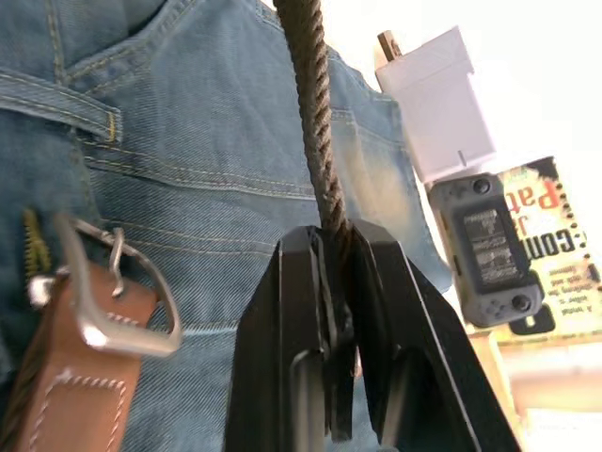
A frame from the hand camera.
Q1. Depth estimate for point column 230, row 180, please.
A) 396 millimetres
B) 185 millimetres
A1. B)

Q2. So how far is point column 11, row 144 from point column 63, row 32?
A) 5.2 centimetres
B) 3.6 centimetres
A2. A)

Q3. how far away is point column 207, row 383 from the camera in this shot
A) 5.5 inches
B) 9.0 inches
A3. A)

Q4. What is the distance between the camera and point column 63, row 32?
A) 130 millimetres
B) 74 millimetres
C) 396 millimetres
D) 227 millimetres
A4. A)

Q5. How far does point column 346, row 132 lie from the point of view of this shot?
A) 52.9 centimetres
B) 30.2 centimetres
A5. B)

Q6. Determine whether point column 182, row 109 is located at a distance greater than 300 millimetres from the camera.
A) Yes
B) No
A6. B)

